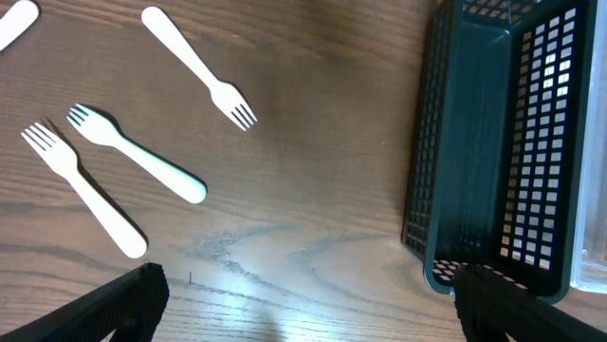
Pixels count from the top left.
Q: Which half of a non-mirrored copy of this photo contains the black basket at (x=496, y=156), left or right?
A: right
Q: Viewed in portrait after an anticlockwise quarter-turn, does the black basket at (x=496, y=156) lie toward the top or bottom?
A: top
